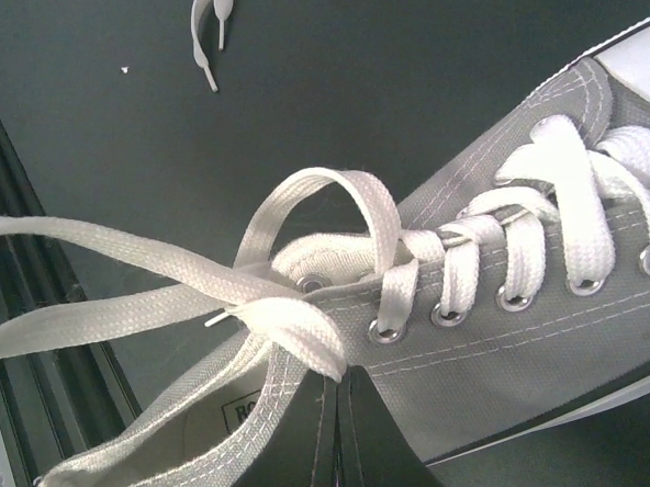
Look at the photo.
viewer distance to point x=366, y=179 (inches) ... 4.3
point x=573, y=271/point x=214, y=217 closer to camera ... point x=573, y=271
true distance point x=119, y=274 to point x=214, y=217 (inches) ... 2.9
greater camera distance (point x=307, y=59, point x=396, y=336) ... point x=307, y=59
